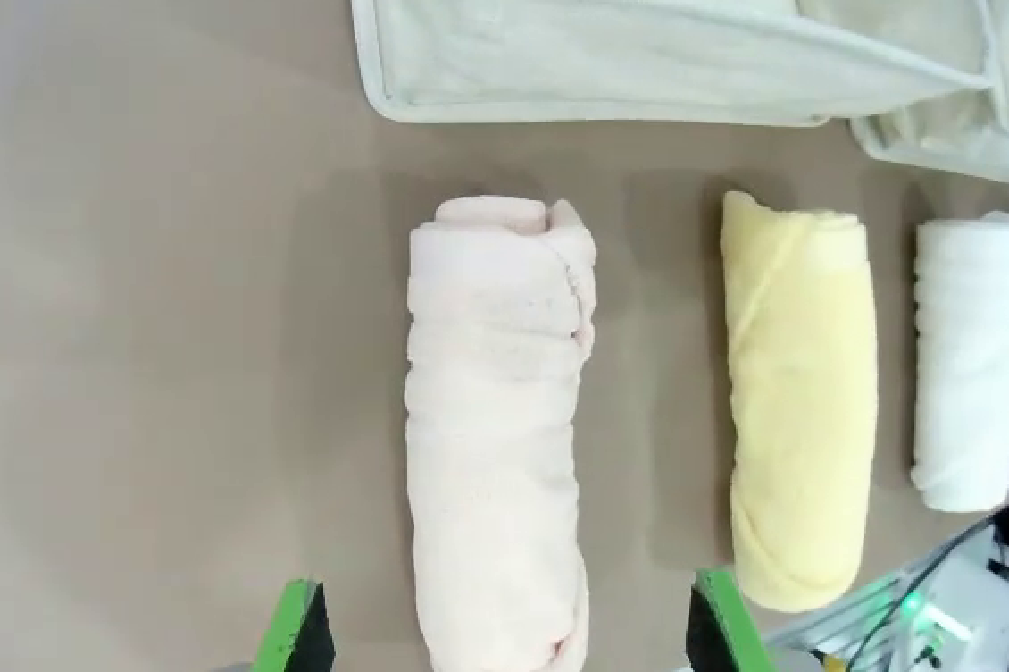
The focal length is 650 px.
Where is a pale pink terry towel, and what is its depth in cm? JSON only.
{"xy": [502, 279], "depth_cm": 23.0}
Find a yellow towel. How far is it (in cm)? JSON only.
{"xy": [795, 267], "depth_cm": 28.0}
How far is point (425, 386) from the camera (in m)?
0.243
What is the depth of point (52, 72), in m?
0.210
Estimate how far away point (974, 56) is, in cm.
22.9
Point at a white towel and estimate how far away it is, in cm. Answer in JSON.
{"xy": [970, 261], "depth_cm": 34.0}
